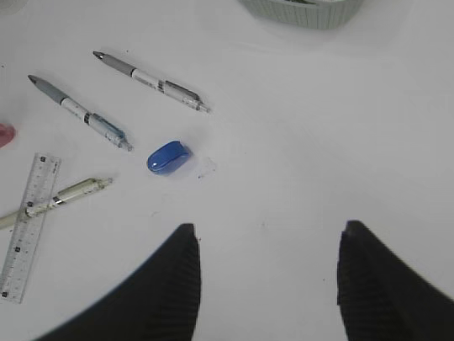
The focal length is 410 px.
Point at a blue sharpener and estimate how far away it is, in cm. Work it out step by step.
Position in the image: (169, 155)
Edge pixels: (151, 171), (185, 145)
Span in pixels = sqrt((185 - 151)**2 + (171 - 145)**2) = 43 px
Actual span ~ 4.3 cm
Depth = focal length * actual span / span in pixels = 410 * 4.3 / 43 = 41.0 cm
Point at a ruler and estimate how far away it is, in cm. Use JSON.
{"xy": [23, 231], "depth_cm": 44.8}
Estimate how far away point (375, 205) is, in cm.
41.2
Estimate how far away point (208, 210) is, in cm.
43.2
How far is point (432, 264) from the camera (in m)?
0.40
